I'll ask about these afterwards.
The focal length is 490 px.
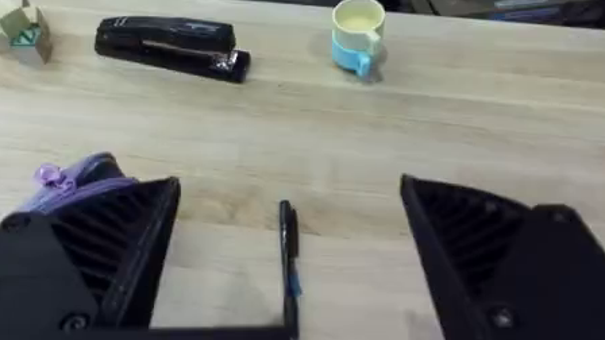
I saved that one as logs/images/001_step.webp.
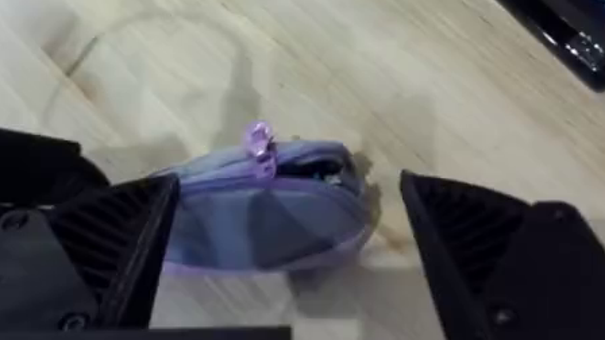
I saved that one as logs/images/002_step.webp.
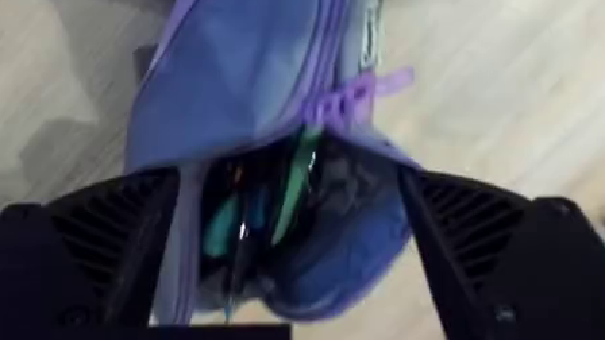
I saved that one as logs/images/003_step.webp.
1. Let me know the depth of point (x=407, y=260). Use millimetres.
I'd estimate 357 millimetres.
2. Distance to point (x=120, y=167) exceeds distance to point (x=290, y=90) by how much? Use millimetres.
About 88 millimetres.
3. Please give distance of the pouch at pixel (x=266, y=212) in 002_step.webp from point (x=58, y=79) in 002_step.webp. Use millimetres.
Looks like 270 millimetres.
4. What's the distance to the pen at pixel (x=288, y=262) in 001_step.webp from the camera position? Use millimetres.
Looks like 448 millimetres.
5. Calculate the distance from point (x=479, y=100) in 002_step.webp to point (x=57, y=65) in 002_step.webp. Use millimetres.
The distance is about 367 millimetres.
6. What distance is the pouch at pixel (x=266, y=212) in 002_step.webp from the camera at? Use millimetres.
Depth: 299 millimetres.
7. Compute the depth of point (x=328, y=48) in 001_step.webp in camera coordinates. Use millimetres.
Roughly 590 millimetres from the viewpoint.
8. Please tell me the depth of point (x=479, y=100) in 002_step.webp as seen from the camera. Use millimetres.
That's 360 millimetres.
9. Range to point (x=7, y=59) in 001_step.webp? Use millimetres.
It's roughly 568 millimetres from the lens.
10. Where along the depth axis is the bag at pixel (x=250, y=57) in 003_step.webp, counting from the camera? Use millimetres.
The camera is 185 millimetres from the bag at pixel (x=250, y=57) in 003_step.webp.
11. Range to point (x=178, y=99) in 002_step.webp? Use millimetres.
Roughly 413 millimetres from the viewpoint.
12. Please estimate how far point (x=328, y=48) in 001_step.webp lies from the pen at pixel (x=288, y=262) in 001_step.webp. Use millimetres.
Roughly 273 millimetres.
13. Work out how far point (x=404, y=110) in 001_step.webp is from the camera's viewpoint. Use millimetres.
Point (x=404, y=110) in 001_step.webp sits about 545 millimetres away.
